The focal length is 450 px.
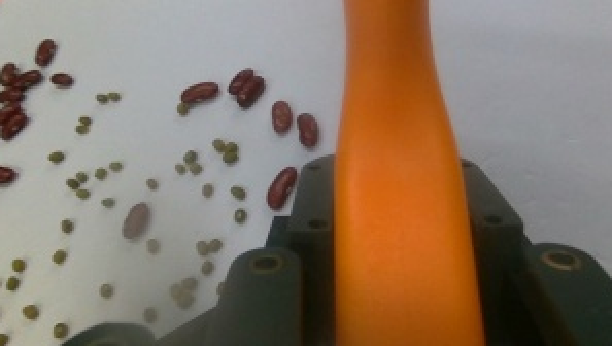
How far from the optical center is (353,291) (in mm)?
71

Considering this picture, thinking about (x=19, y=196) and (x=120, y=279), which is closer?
(x=120, y=279)

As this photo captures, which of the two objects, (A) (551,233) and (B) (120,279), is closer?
(A) (551,233)

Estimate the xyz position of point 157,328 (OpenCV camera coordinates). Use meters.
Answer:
(-0.052, 0.055, 0.164)

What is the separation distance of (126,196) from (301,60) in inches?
3.75

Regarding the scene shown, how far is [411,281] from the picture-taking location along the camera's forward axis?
0.07 meters

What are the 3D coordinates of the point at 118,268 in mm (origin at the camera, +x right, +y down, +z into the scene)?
(-71, 37, 179)

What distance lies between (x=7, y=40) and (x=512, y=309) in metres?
0.30

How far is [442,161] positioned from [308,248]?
0.093 feet

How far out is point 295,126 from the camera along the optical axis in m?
0.19

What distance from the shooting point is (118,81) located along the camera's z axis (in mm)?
228

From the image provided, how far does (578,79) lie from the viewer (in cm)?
16.4

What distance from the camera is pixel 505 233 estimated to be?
0.07 m

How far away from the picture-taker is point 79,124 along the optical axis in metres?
0.22

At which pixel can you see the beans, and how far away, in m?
(99, 174), 0.201 m

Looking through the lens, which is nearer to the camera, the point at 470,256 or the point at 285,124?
the point at 470,256

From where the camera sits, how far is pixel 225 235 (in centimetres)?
17.3

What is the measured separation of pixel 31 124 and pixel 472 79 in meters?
0.21
